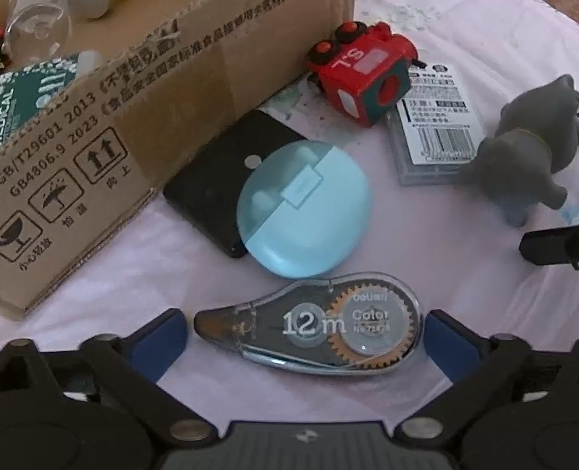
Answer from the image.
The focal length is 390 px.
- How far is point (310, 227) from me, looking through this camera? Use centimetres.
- 14.8 cm.
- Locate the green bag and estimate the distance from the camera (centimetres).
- Not found.
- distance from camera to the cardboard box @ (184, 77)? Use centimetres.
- 14.7 cm.
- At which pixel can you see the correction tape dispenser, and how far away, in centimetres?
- (319, 331), 14.1 cm
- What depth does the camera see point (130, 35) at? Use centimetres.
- 22.9 cm.
